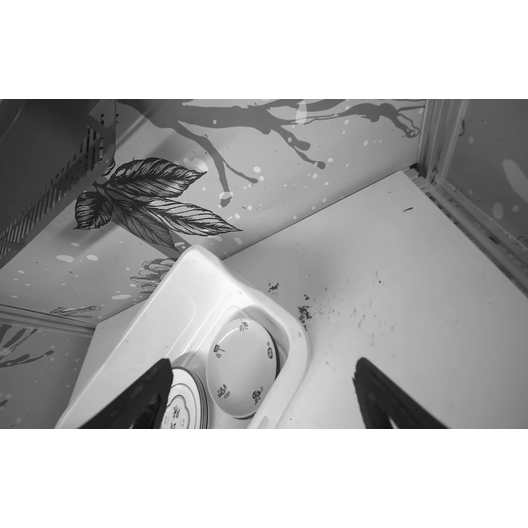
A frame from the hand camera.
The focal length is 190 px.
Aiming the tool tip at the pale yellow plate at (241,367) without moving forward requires 3.9 cm left and 24.7 cm down.
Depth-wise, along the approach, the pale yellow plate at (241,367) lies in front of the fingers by 17.3 cm.
